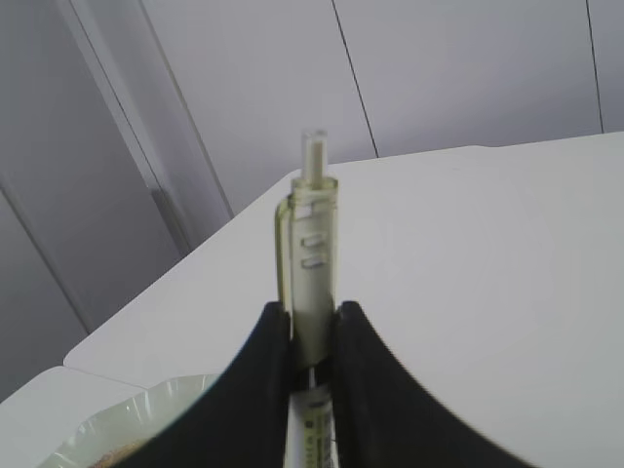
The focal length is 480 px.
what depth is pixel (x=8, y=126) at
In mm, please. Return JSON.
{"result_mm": 1007}
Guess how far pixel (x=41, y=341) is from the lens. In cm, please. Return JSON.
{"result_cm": 104.8}
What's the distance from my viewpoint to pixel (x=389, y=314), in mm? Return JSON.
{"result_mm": 500}
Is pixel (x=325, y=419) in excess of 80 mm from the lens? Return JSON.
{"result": true}
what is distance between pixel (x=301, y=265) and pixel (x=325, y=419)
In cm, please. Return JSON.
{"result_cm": 4.2}
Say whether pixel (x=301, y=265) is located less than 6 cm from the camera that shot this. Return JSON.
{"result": false}
